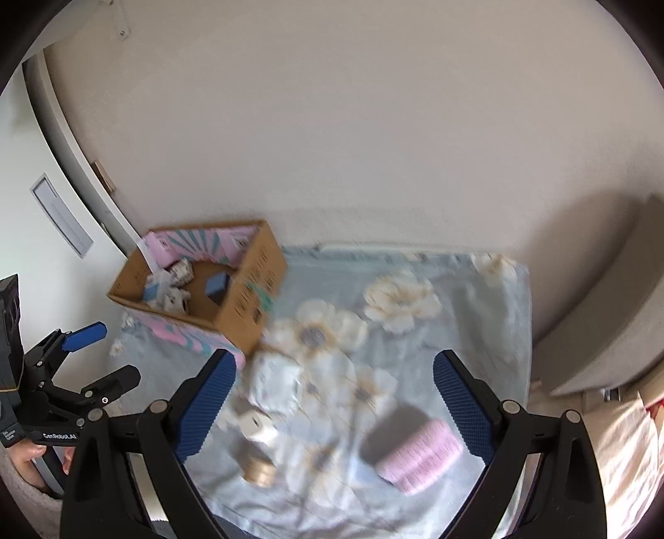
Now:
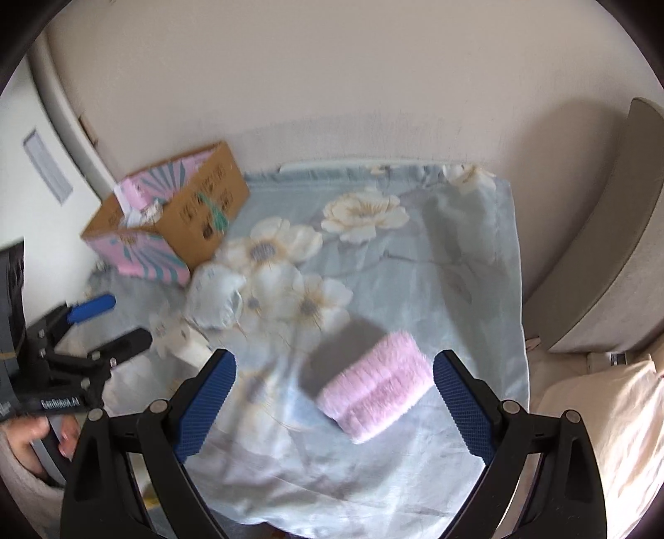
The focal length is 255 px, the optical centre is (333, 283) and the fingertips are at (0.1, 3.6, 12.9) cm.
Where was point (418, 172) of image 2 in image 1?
[450, 260]
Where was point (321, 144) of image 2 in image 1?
[362, 231]
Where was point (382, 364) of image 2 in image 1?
[426, 445]
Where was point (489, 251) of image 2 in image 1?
[507, 350]
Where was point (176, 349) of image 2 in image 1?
[247, 433]
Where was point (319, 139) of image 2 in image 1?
[361, 226]
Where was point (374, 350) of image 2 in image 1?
[421, 436]
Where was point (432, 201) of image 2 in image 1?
[461, 290]
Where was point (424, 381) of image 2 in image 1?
[454, 453]
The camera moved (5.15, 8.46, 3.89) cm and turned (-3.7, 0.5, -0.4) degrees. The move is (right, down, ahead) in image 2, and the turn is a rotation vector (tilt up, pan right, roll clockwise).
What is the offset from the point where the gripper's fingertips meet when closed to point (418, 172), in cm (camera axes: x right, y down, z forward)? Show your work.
Same point in image 1: (450, 260)
Lens distortion: too large to triangulate
Estimated depth ≈ 27.7 cm
Right of the camera ≈ 10.4 cm
Down from the camera ≈ -13.5 cm
Offset = (right, down, depth) − fingertips = (10.4, -13.5, 27.7) − (0.1, 3.6, 12.9) = (10.3, -17.1, 14.8) cm
Between the fingers? no
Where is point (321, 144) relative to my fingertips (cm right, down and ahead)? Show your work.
Same point in image 1: (362, 231)
Lens distortion: too large to triangulate
Estimated depth ≈ 28.7 cm
Right of the camera ≈ -1.5 cm
Down from the camera ≈ -17.4 cm
Offset = (right, down, depth) − fingertips = (-1.5, -17.4, 28.7) − (0.1, 3.6, 12.9) = (-1.6, -21.0, 15.8) cm
Between the fingers? no
